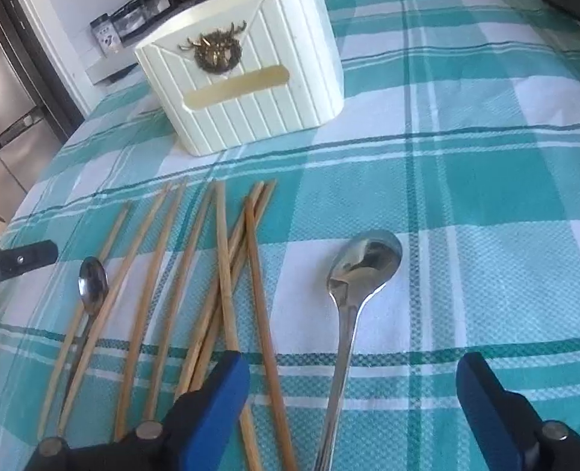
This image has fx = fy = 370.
Q1. What's the z-distance of the cream ribbed utensil holder at (x=249, y=81) from the camera?
A1. about 28.4 cm

Q2. In this picture, how far from the camera is the teal checked tablecloth at (x=538, y=213)?
A2. about 18.3 cm

Q3. How far does the camera sit from the large spoon at (x=339, y=364)?
A3. about 16.6 cm

Q4. How much distance separates the camera from the spot at (x=520, y=342)?
A4. about 14.3 cm

Q5. How far does the cream ribbed utensil holder at (x=249, y=81) sit from the large spoon at (x=339, y=364)?
A5. about 22.8 cm

Q6. Tell me which of the wooden chopsticks at (x=223, y=273) and the spot at (x=455, y=446) sits nearer to the lens.
A6. the spot at (x=455, y=446)

Q7. Tell me which of the spot at (x=479, y=343) and the spot at (x=265, y=139) sits nearer to the lens.
A7. the spot at (x=479, y=343)

Q8. Judging by depth only, is the spot at (x=472, y=195) nearer to the viewer than the spot at (x=288, y=367)?
A8. no

